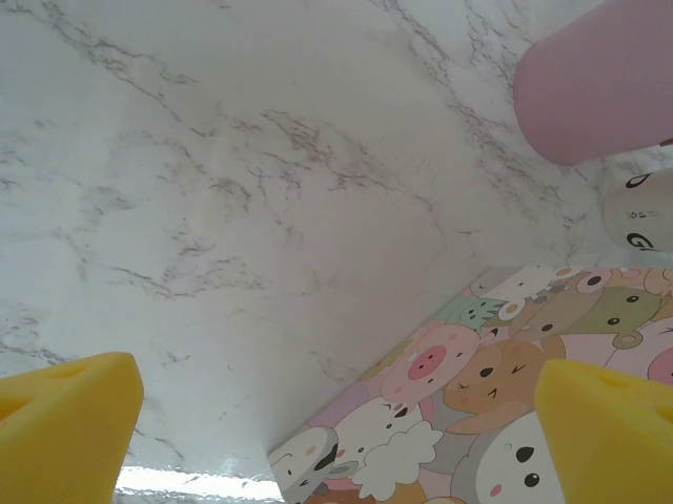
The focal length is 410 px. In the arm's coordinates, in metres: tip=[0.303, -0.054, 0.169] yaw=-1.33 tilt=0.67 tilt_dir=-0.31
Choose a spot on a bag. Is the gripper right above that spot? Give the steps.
Bag: pixel (505, 389)
Going straight down, the gripper lands at: (236, 311)
Offset right in the image ≈ 0.108 m
Offset up in the image ≈ -0.029 m
Image right, in the arm's axes = (cos(yaw), sin(yaw)) = (cos(-1.33), sin(-1.33)) = (0.238, -0.971)
Image up, in the arm's axes = (-sin(yaw), cos(yaw)) = (0.971, 0.238)
Move = offset right × image right + offset up × image up = 0.108 × (0.238, -0.971) + (-0.029) × (0.971, 0.238) = (-0.002, -0.112) m
New position = tip + move = (0.303, -0.054) + (-0.002, -0.112) = (0.301, -0.166) m
Distance to move = √((-0.002)² + (-0.112)²) = 0.112 m
Lined up (within 0.02 m)? 0.112 ≥ 0.02, so no
